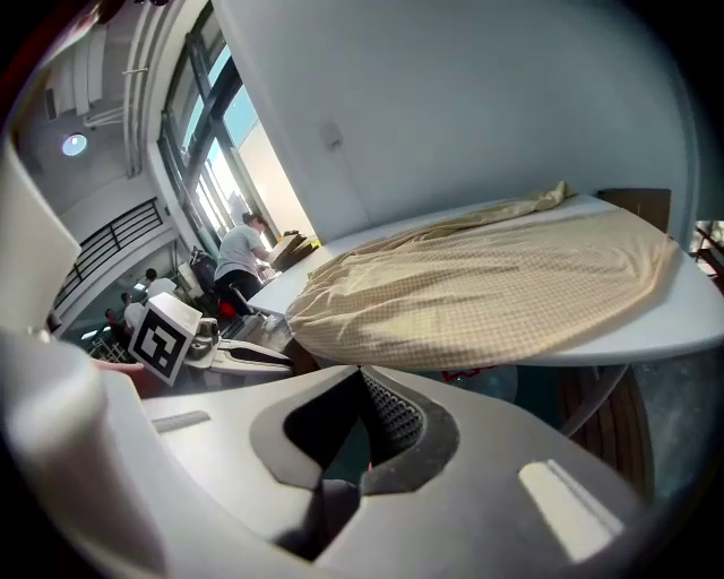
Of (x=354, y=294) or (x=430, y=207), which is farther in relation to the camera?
(x=430, y=207)

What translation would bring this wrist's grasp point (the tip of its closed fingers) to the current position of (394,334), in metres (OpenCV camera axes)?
(0.043, 0.003, 0.079)

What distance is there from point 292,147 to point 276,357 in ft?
3.445

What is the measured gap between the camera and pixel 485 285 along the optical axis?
18.0 centimetres

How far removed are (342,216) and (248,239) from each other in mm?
805

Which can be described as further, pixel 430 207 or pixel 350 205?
pixel 350 205

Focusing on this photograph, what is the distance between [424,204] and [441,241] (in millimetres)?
461

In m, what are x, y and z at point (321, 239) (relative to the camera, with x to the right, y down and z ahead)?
(-0.259, -0.287, 1.058)

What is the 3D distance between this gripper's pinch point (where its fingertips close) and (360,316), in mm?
121

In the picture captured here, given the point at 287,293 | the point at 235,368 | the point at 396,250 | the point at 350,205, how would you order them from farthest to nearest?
the point at 350,205 > the point at 287,293 > the point at 396,250 > the point at 235,368

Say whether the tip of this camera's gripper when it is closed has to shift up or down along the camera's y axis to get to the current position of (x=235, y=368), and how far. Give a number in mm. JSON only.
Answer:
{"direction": "down", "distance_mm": 40}

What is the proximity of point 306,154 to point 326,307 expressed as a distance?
2.986 feet

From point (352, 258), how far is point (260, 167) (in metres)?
1.662

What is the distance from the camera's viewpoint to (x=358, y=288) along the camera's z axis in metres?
0.281

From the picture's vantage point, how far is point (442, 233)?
0.365 metres

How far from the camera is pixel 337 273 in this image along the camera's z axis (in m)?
0.386

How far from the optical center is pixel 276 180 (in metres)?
1.323

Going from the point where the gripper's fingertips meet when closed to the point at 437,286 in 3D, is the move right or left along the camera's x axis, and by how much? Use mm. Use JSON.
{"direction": "right", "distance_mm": 108}

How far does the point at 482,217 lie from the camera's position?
1.121 feet

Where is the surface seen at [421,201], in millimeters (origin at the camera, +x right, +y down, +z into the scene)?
(259, -361, 687)

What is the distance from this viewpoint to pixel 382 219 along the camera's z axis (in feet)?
2.693

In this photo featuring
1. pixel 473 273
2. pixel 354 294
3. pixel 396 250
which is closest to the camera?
pixel 473 273

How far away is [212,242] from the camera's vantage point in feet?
8.283

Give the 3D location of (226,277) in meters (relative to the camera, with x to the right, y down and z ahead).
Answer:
(-0.965, -0.045, 1.031)

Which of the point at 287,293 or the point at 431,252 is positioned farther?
the point at 287,293

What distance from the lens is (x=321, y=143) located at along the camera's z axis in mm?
699

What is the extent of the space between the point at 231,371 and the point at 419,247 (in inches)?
14.46
